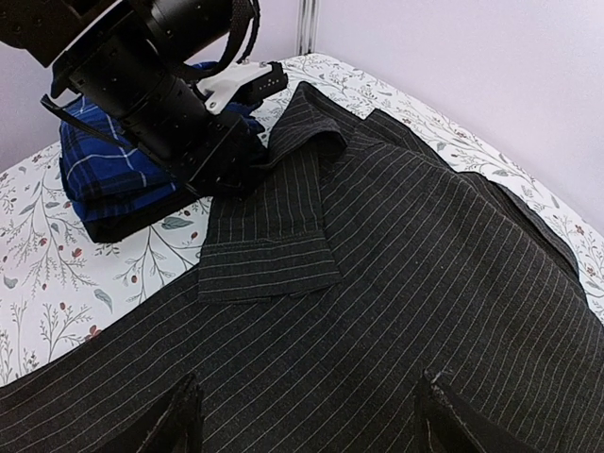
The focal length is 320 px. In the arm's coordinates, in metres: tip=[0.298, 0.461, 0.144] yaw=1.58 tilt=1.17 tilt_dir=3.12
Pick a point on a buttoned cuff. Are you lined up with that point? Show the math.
Buttoned cuff: pixel (269, 265)
Where the gripper would land if it went straight down: (295, 427)
Gap right in the picture: about -0.022 m
Gap up in the picture: about 0.128 m
Picture right, in the arm's axes = (cos(yaw), sin(yaw)) = (cos(1.58), sin(1.58)) = (-0.009, 1.000)
Picture up, in the arm's axes = (-sin(yaw), cos(yaw)) = (-1.000, -0.009)
Move = gap right * picture right + gap up * picture up = -0.022 * (-0.009, 1.000) + 0.128 * (-1.000, -0.009) = (-0.128, -0.023) m
Target = tip + move = (0.298, 0.461) + (-0.128, -0.023) = (0.170, 0.438) m
Length of the move = sqrt((-0.128)^2 + (-0.023)^2) = 0.130 m
Lined up (within 0.02 m)? 0.130 >= 0.02, so no
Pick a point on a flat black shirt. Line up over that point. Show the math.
Flat black shirt: pixel (406, 284)
Where the gripper would land if it went straight down: (295, 427)
Gap right in the picture: about 0.097 m
Gap up in the picture: about 0.116 m
Picture right, in the arm's axes = (cos(yaw), sin(yaw)) = (cos(1.58), sin(1.58)) = (-0.009, 1.000)
Picture up, in the arm's axes = (-sin(yaw), cos(yaw)) = (-1.000, -0.009)
Move = gap right * picture right + gap up * picture up = 0.097 * (-0.009, 1.000) + 0.116 * (-1.000, -0.009) = (-0.117, 0.096) m
Target = tip + move = (0.298, 0.461) + (-0.117, 0.096) = (0.181, 0.557) m
Length of the move = sqrt((-0.117)^2 + 0.096^2) = 0.151 m
Lined up before moving (within 0.02 m)? 0.151 >= 0.02, so no
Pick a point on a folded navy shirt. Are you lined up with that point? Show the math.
Folded navy shirt: pixel (105, 174)
Where the gripper would land if it went straight down: (295, 427)
Gap right in the picture: about -0.176 m
Gap up in the picture: about 0.181 m
Picture right, in the arm's axes = (cos(yaw), sin(yaw)) = (cos(1.58), sin(1.58)) = (-0.009, 1.000)
Picture up, in the arm's axes = (-sin(yaw), cos(yaw)) = (-1.000, -0.009)
Move = gap right * picture right + gap up * picture up = -0.176 * (-0.009, 1.000) + 0.181 * (-1.000, -0.009) = (-0.179, -0.178) m
Target = tip + move = (0.298, 0.461) + (-0.179, -0.178) = (0.119, 0.283) m
Length of the move = sqrt((-0.179)^2 + (-0.178)^2) = 0.252 m
Lined up (within 0.02 m)? 0.252 >= 0.02, so no
